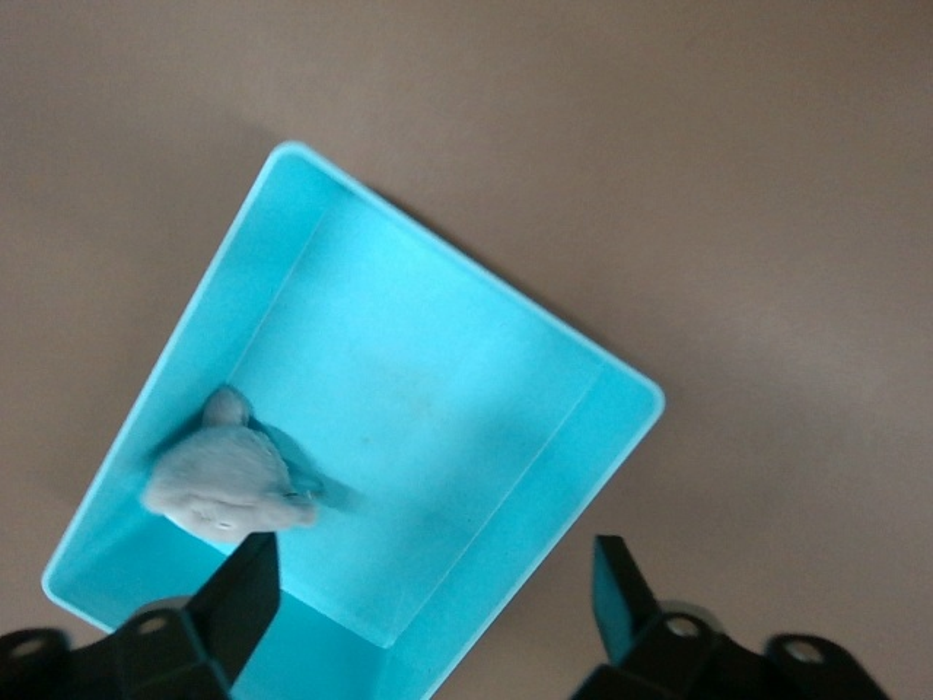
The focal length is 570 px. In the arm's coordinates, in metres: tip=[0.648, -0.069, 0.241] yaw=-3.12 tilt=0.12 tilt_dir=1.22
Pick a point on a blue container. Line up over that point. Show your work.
Blue container: pixel (461, 422)
Spot straight below the gripper: (471, 375)
Offset right in the picture: about -0.008 m
Offset up in the picture: about -0.035 m
Picture right, in the arm's axes = (cos(yaw), sin(yaw)) = (cos(-3.12), sin(-3.12)) = (-1.000, -0.022)
Picture up, in the arm's axes = (-sin(yaw), cos(yaw)) = (0.022, -1.000)
Move = offset right * picture right + offset up * picture up = -0.008 * (-1.000, -0.022) + (-0.035) * (0.022, -1.000) = (0.007, 0.035) m
New position = tip + move = (0.648, -0.069) + (0.007, 0.035) = (0.655, -0.034) m
Distance to move = sqrt(0.007^2 + 0.035^2) = 0.036 m
Already lined up (within 0.02 m)? 0.036 >= 0.02, so no
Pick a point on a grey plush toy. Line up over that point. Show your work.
Grey plush toy: pixel (222, 484)
Spot straight below the gripper: (471, 375)
Offset right in the picture: about -0.154 m
Offset up in the picture: about -0.053 m
Picture right, in the arm's axes = (cos(yaw), sin(yaw)) = (cos(-3.12), sin(-3.12)) = (-1.000, -0.022)
Picture up, in the arm's axes = (-sin(yaw), cos(yaw)) = (0.022, -1.000)
Move = offset right * picture right + offset up * picture up = -0.154 * (-1.000, -0.022) + (-0.053) * (0.022, -1.000) = (0.153, 0.056) m
New position = tip + move = (0.648, -0.069) + (0.153, 0.056) = (0.801, -0.013) m
Distance to move = sqrt(0.153^2 + 0.056^2) = 0.163 m
Already lined up (within 0.02 m)? 0.163 >= 0.02, so no
